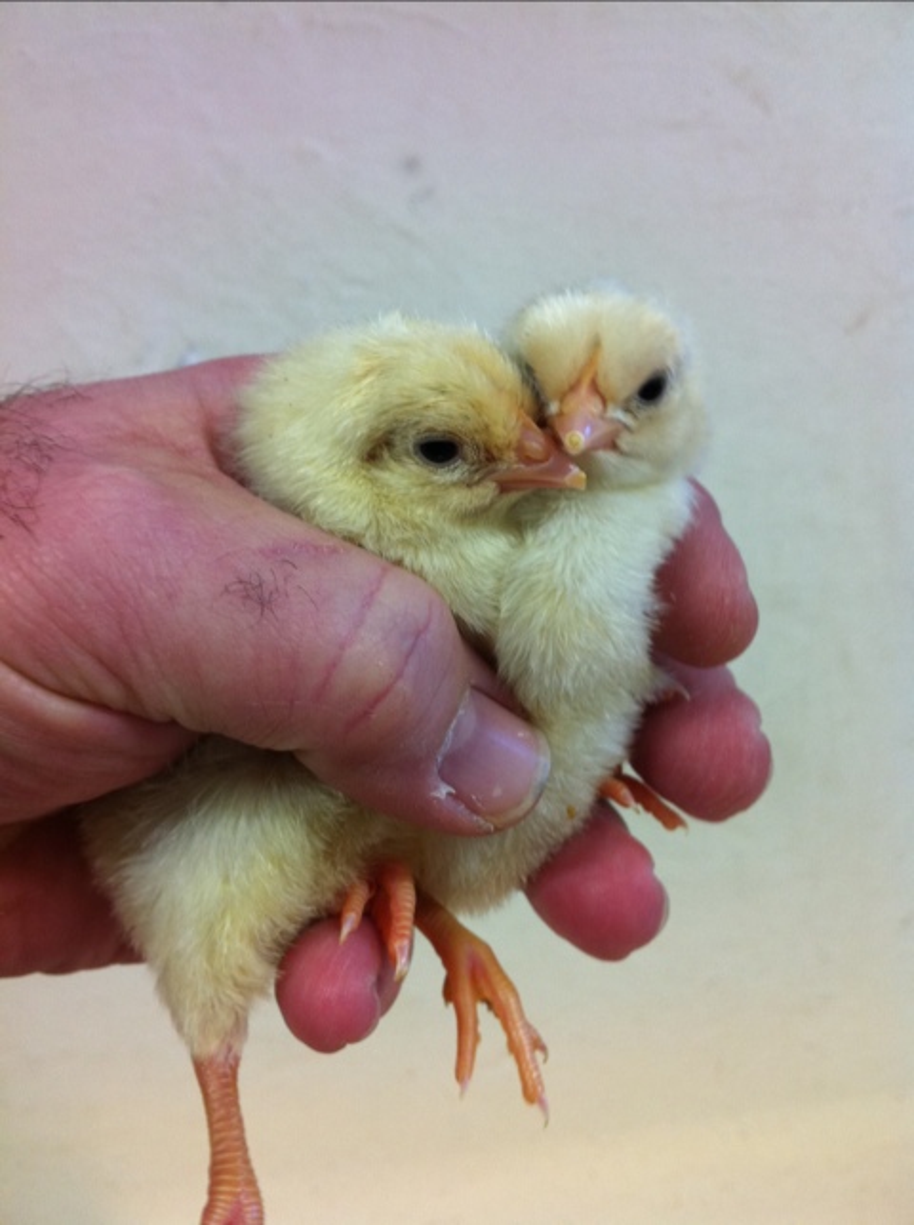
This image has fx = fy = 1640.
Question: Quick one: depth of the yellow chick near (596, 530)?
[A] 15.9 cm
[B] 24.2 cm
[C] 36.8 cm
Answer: B

